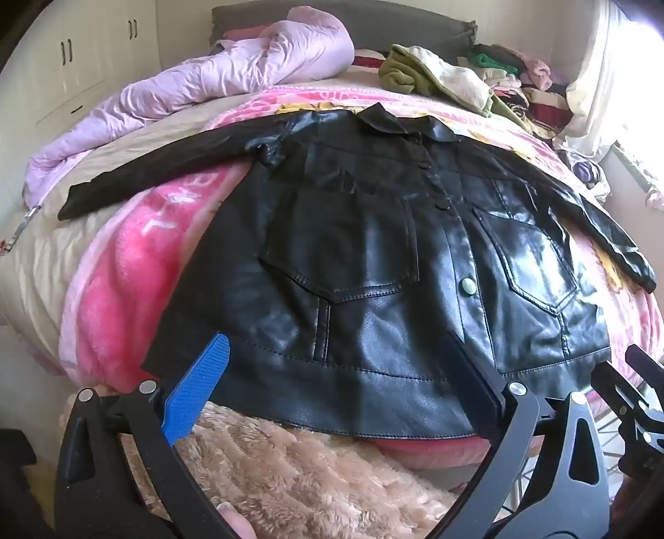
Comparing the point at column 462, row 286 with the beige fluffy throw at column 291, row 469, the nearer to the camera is the beige fluffy throw at column 291, row 469.
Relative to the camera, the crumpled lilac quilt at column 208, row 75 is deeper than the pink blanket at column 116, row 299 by 16 inches.
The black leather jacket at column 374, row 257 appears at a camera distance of 8 inches.
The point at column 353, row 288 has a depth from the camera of 7 inches.
